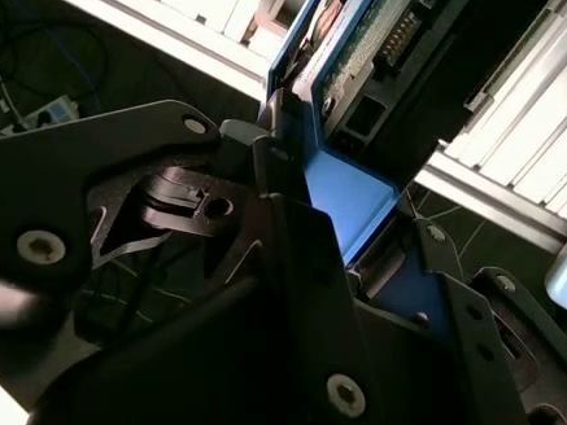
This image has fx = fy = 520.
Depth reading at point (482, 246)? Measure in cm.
Around 156.6 cm
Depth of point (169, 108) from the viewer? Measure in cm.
Around 11.0 cm
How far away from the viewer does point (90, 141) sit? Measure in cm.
Around 9.0 cm
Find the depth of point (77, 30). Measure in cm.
Around 124.7 cm
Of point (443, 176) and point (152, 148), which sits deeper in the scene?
Point (443, 176)
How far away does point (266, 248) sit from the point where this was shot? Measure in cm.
Around 9.1 cm
